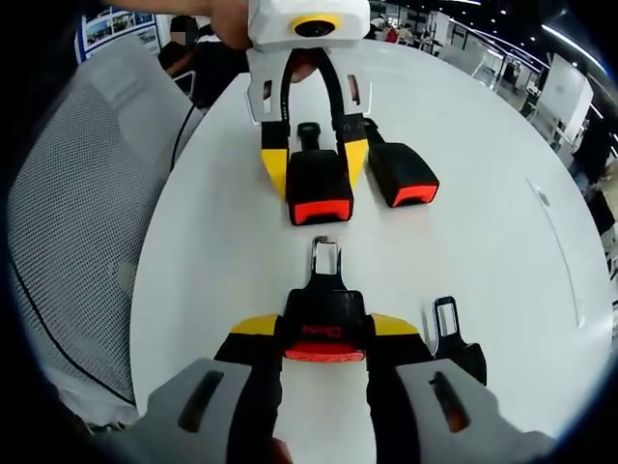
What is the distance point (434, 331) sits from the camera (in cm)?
12.5

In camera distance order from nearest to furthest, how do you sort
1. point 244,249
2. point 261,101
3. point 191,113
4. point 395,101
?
point 261,101
point 244,249
point 191,113
point 395,101

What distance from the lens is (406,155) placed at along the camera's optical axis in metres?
0.175

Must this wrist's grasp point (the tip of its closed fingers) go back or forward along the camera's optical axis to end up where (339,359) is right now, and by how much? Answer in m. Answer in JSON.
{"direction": "back", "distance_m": 0.019}

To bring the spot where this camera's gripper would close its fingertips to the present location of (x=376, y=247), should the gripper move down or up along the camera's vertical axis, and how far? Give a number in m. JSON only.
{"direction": "up", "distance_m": 0.048}

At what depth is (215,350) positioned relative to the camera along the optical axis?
11.8 centimetres

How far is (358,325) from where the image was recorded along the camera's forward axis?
0.360 feet

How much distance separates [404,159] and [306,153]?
0.301 ft

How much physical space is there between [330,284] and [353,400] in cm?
8.8

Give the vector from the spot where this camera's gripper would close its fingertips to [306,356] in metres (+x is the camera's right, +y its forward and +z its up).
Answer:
(-0.010, -0.020, -0.013)

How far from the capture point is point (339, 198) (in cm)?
15.0

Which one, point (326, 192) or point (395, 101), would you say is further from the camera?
point (395, 101)

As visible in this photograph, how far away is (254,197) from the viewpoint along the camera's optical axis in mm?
188

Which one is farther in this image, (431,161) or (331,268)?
(431,161)

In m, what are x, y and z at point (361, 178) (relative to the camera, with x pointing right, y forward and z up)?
(0.046, 0.200, 0.053)

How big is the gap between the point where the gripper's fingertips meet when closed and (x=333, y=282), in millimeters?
30

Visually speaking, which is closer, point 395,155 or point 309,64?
point 309,64

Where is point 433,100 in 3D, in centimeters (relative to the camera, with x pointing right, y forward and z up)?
(25.1, 31.9, 28.0)

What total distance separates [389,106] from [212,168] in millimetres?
287

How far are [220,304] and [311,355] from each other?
0.079 metres

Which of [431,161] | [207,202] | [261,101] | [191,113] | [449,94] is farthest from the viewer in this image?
[449,94]

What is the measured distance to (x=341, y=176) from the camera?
6.34 inches

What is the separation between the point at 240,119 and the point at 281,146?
0.602 ft

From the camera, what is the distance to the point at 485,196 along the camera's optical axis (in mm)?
195

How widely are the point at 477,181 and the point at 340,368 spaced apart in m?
0.274

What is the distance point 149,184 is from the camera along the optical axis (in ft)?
0.640

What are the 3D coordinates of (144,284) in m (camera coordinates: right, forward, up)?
(-0.163, 0.138, -0.051)
